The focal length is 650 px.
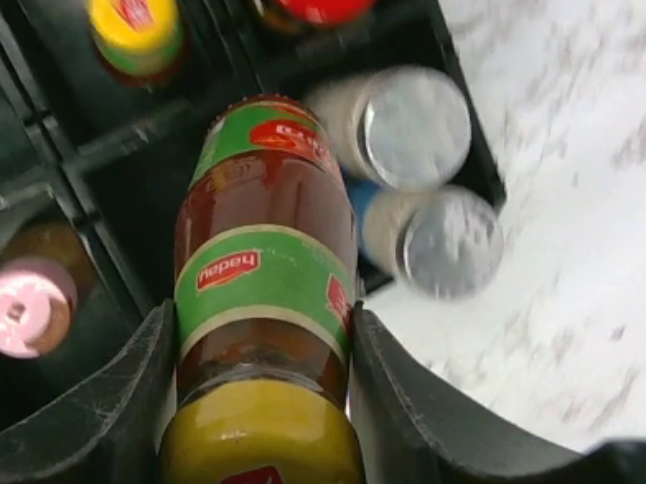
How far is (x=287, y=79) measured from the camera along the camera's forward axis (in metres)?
0.378

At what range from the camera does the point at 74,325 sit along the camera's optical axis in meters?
0.443

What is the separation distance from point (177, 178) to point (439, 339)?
0.243 metres

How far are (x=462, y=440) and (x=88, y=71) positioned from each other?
0.407 m

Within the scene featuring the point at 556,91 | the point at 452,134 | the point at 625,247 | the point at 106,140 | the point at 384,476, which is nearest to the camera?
the point at 384,476

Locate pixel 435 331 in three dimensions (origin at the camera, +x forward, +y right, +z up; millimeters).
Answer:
(521, 89, -71)

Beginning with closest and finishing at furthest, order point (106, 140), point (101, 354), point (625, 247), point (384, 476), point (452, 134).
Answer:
point (384, 476) < point (452, 134) < point (106, 140) < point (101, 354) < point (625, 247)

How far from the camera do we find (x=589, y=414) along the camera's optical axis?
57.4cm

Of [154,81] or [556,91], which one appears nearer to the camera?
[154,81]

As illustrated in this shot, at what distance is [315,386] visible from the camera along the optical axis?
0.114 meters

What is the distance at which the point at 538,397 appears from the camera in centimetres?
55.7

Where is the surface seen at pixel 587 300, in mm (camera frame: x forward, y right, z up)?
(552, 219, -49)

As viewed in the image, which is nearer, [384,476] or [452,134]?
[384,476]

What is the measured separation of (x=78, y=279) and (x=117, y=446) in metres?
0.362

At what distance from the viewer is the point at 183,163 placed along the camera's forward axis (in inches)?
17.42

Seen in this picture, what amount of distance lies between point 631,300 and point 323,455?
0.532 metres

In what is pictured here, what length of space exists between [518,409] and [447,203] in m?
0.289

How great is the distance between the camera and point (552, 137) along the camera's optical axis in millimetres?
517

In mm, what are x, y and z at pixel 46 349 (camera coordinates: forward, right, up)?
(337, -148, -58)

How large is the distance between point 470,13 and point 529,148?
11.4 cm

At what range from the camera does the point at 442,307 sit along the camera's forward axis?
0.519 metres

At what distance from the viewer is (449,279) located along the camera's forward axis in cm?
34.3

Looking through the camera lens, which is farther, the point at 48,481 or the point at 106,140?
the point at 106,140
